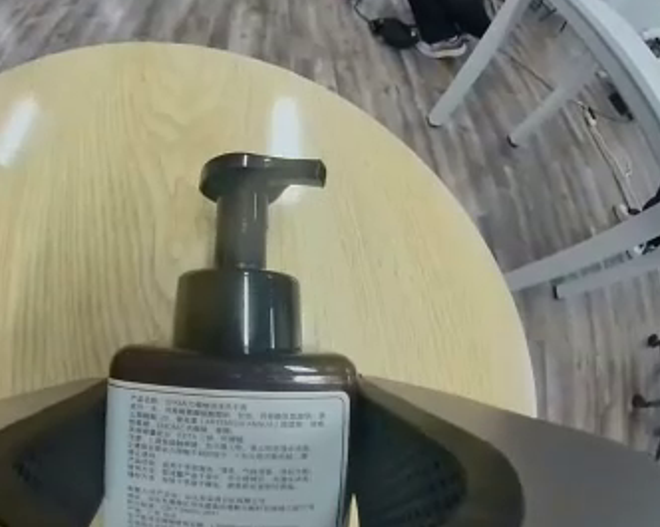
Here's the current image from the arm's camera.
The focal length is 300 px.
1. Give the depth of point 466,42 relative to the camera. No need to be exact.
1.6 metres
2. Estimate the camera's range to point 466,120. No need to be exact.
1.5 metres
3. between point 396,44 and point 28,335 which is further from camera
point 396,44
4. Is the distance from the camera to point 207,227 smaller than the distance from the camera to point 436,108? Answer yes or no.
yes
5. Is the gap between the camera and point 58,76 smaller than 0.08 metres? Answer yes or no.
no
